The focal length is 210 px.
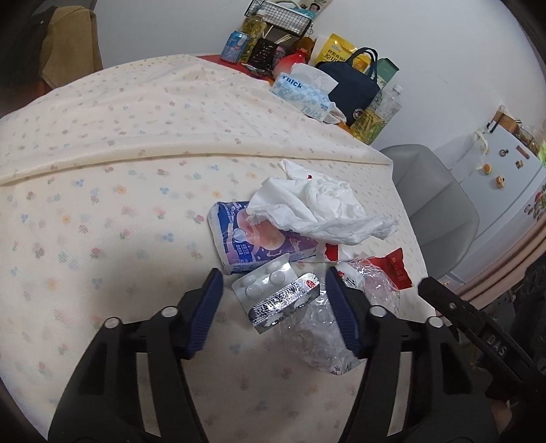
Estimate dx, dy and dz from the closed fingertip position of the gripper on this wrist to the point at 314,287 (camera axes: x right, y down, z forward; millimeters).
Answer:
(23, 3, -22)

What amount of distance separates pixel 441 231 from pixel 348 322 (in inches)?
27.26

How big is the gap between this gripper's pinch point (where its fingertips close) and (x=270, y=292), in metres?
0.024

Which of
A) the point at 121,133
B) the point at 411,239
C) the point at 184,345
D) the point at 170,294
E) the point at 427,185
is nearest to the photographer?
the point at 184,345

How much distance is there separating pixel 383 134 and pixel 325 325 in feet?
3.655

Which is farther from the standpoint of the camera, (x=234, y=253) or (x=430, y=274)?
(x=430, y=274)

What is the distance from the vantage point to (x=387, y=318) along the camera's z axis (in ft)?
0.223

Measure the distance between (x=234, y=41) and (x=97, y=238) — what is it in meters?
0.674

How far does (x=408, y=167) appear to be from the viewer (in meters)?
0.625

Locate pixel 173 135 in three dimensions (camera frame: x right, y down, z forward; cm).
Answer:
(-9.2, -7.7, 16.9)

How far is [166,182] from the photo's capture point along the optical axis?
153mm

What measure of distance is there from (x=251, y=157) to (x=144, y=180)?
0.122 metres

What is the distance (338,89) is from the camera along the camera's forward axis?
22.00 inches

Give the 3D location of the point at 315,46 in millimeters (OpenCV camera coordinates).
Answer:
(182, -743, 668)

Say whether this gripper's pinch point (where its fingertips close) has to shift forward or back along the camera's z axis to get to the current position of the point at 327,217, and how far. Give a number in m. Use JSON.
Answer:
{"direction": "forward", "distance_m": 0.019}

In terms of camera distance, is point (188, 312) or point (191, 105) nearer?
point (188, 312)

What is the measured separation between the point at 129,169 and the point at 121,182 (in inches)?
0.59

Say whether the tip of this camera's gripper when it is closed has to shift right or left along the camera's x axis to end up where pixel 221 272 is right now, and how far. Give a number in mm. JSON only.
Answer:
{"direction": "left", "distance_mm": 33}

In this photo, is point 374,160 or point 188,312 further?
point 374,160

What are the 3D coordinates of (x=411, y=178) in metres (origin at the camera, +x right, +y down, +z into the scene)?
(0.495, -0.142, 0.625)

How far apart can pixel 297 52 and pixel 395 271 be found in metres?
0.676

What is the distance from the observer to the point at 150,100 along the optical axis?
199 mm

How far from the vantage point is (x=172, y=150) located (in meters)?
0.166

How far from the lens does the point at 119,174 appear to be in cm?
13.2

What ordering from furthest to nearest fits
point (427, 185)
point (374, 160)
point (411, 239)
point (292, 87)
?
point (427, 185) > point (374, 160) > point (292, 87) > point (411, 239)

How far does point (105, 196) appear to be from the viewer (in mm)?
116

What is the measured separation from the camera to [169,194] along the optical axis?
0.485 ft
